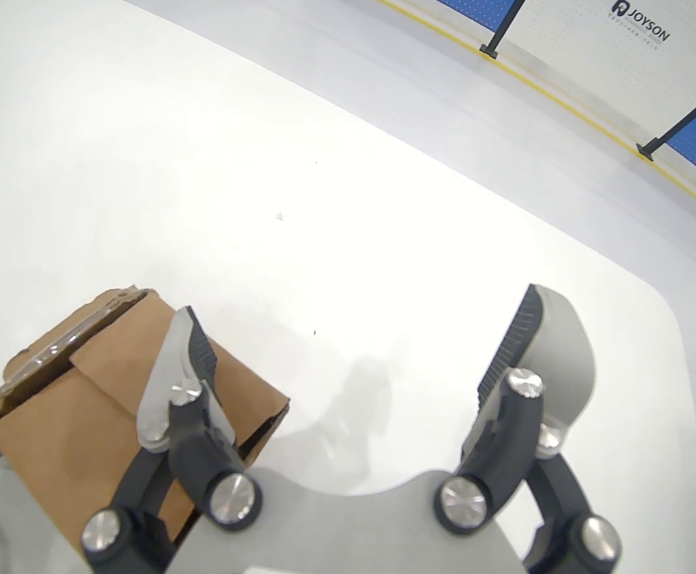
From the lens, the spot at (344, 353) is about twenty-three centimetres away.
The distance from the camera to the spot at (286, 339) is twenty-two centimetres.
The distance between the lens and the spot at (306, 380) is twenty-one centimetres.
The estimated depth of the spot at (667, 42) from the camera is one hundred eighty-three centimetres.
The spot at (202, 256) and the spot at (327, 442) differ in depth, and the closer of them is the spot at (327, 442).
The actual distance between the spot at (306, 380) and the spot at (286, 339) is close to three centimetres.
In camera coordinates, the spot at (644, 200) has a depth of two hundred eight centimetres.
